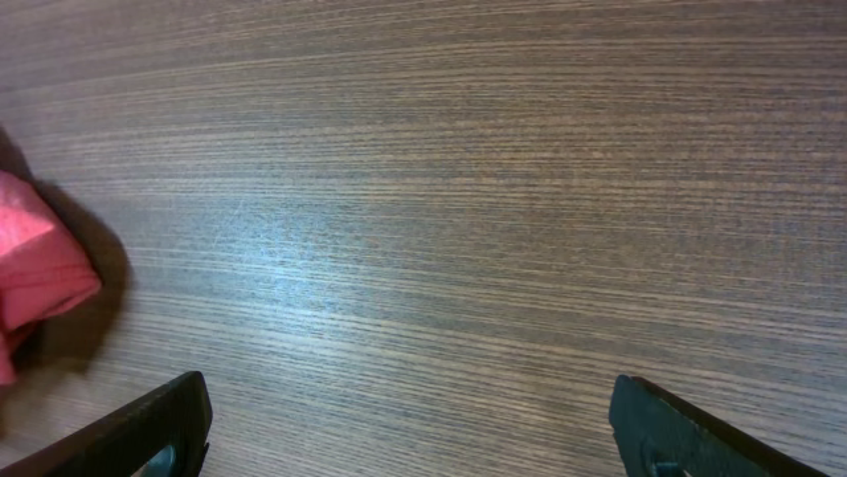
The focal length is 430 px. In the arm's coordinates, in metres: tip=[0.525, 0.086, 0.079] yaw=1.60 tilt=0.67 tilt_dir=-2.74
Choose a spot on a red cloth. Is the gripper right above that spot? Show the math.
Red cloth: at (48, 277)
Where the gripper would land: (478, 360)
Error right in the picture ~ -0.231 m
Error up in the picture ~ 0.038 m
Picture right, in the arm's axes = (cos(yaw), sin(yaw)) = (cos(1.60), sin(1.60)) = (-0.029, 1.000)
Picture up, in the arm's axes = (-sin(yaw), cos(yaw)) = (-1.000, -0.029)
Move = error right * picture right + error up * picture up = -0.231 * (-0.029, 1.000) + 0.038 * (-1.000, -0.029) = (-0.031, -0.232) m
Goal = tip + move = (0.525, 0.086) + (-0.031, -0.232) = (0.494, -0.146) m
Distance to move = sqrt((-0.031)**2 + (-0.232)**2) = 0.234 m
Lined up (within 0.02 m)? 0.234 >= 0.02, so no
